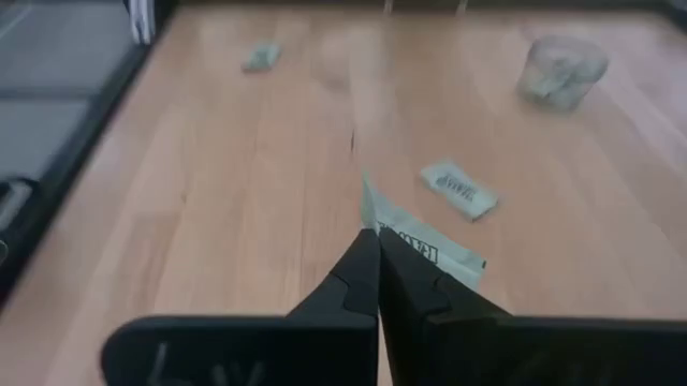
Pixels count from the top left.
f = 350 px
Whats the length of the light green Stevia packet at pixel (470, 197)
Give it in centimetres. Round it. 6
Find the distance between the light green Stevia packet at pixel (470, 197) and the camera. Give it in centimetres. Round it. 29
